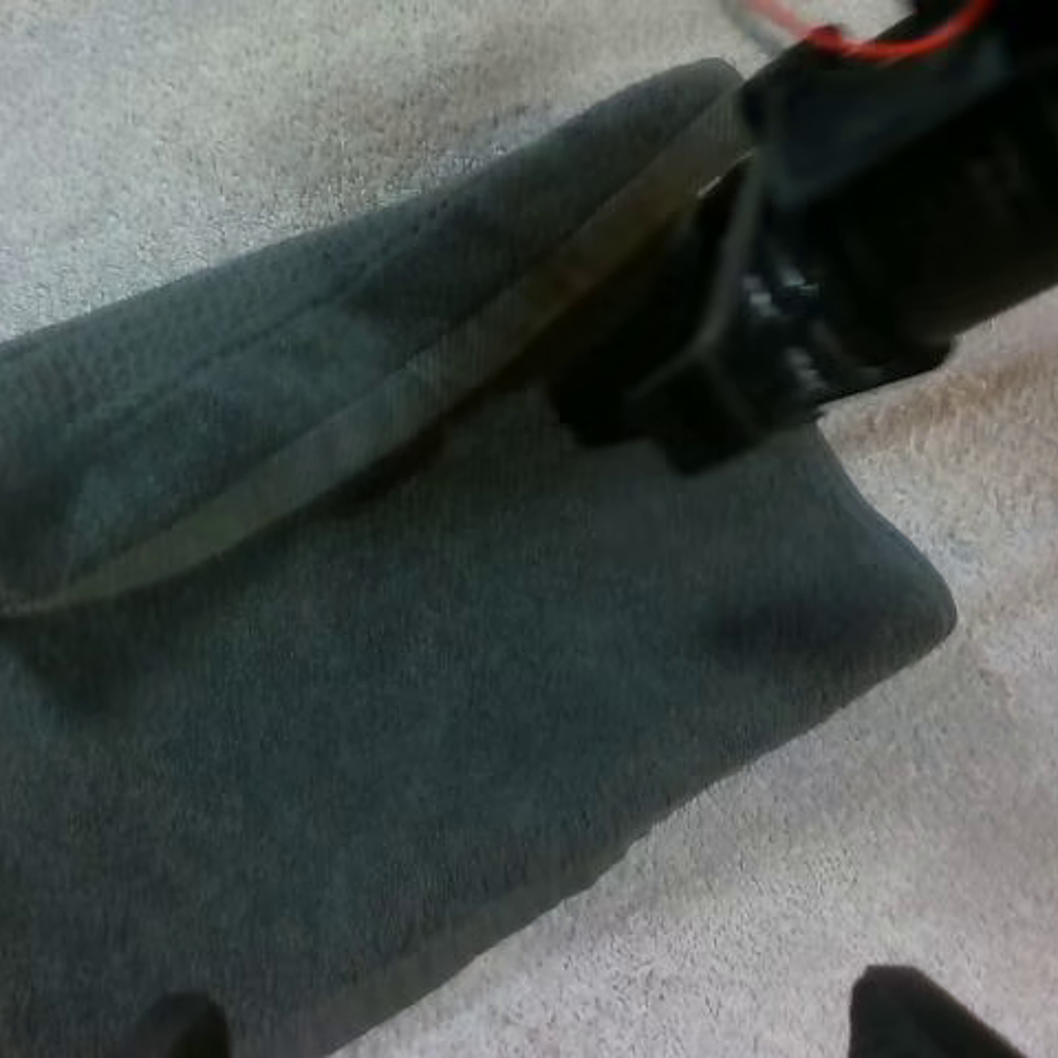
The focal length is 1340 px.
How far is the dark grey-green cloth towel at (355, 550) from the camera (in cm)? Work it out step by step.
Physical size: about 18.9 cm
Endpoints: (237, 261), (510, 928)
Size in pixels = sqrt((510 - 237)^2 + (928 - 261)^2) = 721 px
Depth = focal length * physical size / size in pixels = 1340 * 18.9 / 721 = 35.1 cm
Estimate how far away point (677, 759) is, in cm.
37.5
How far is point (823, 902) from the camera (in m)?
0.38
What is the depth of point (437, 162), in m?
0.41
